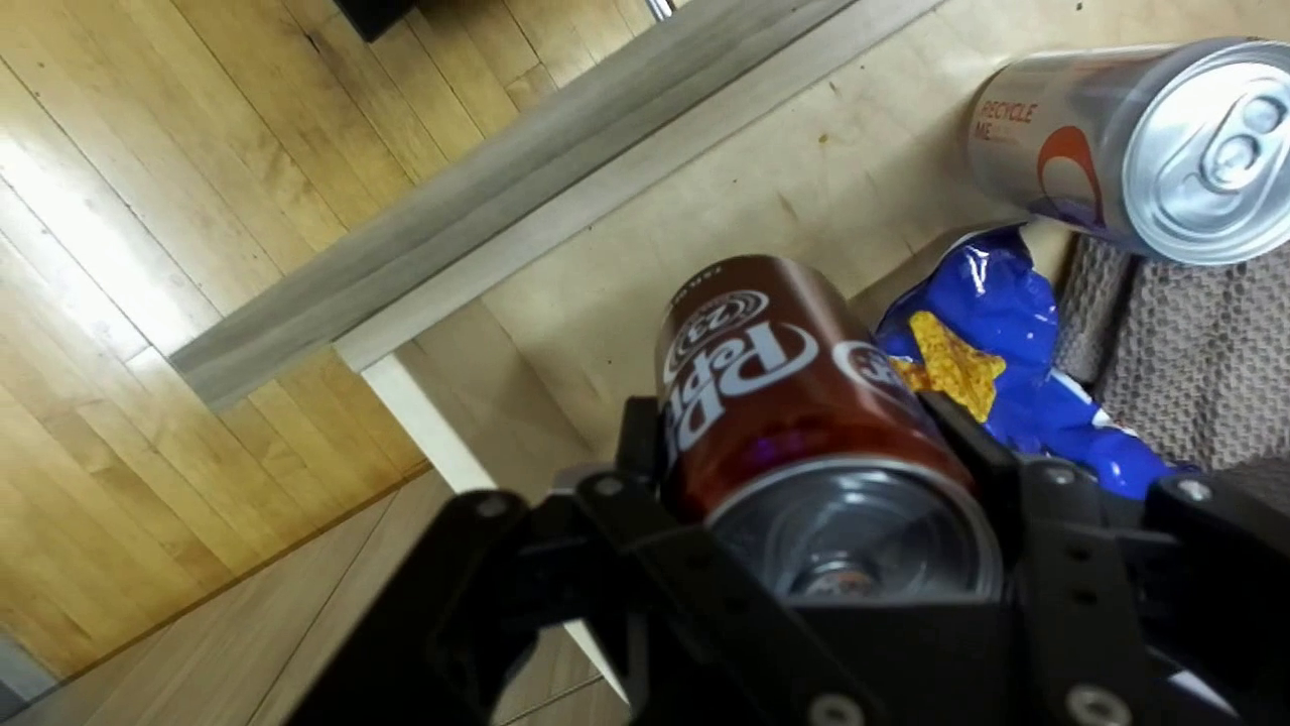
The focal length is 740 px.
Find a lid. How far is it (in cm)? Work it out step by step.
Pixel: (1206, 169)
Edge pixels: (1206, 56), (1206, 264)
Size in the image = 264 - 56 = 208 px
Actual size ≈ 5.2 cm
Depth = focal length · actual size / size in the image = 740 · 5.2 / 208 = 18.5 cm
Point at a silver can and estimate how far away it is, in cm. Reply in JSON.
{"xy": [1131, 137], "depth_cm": 18.9}
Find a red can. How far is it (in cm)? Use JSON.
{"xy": [817, 472], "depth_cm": 12.1}
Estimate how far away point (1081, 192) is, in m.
0.21
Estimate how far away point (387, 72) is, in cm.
95.1
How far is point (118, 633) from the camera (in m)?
1.27
